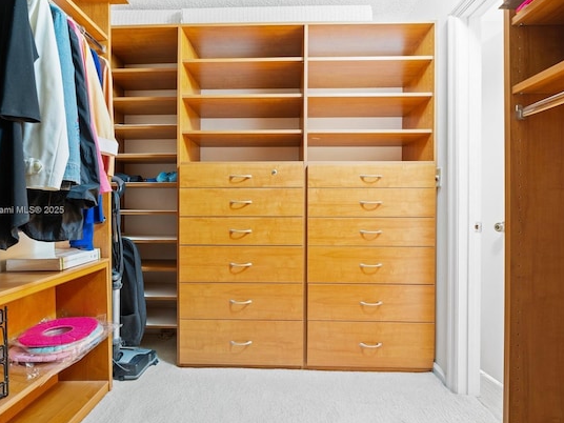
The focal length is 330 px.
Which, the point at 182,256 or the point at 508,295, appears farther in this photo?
the point at 182,256

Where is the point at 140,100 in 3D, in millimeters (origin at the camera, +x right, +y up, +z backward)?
(-896, 701, -2067)

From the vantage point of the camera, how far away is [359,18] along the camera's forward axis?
203 centimetres

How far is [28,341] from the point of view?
4.32 feet

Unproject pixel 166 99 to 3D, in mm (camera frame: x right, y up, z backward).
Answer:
(-725, 703, -2062)

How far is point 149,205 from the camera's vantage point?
2441 millimetres

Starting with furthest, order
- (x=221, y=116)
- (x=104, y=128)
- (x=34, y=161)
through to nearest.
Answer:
(x=221, y=116) > (x=104, y=128) > (x=34, y=161)

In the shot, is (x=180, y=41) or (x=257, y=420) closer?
(x=257, y=420)

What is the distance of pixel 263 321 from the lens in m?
1.95

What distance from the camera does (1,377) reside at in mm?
1187

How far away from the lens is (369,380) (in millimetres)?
1878

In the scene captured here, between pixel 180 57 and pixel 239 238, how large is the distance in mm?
1124

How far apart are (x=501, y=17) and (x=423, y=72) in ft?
1.79

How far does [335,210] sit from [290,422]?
3.54ft

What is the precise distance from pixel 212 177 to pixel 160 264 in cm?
74

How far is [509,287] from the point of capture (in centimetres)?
108

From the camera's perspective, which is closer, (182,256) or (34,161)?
(34,161)

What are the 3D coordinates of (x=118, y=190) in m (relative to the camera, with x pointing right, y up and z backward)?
(-0.88, 0.11, -1.75)

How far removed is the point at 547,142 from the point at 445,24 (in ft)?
3.75

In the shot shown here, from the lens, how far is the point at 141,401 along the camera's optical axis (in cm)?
162

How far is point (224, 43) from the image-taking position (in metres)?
2.08

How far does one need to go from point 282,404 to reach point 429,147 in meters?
1.61

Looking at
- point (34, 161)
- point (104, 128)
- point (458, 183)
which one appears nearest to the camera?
point (34, 161)
